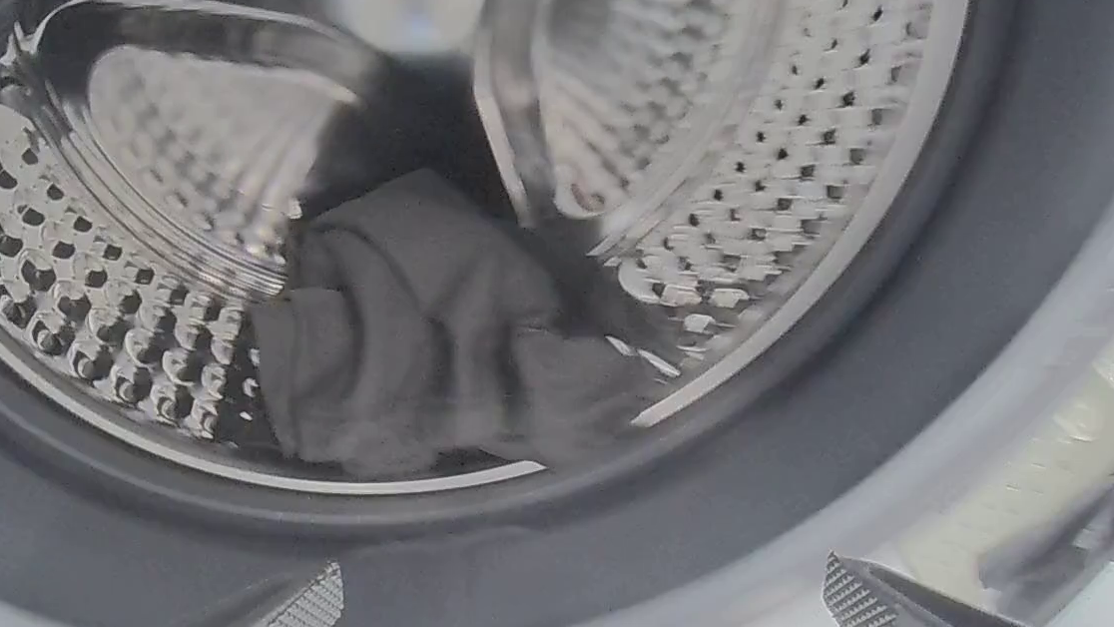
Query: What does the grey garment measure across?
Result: 12.3 cm.
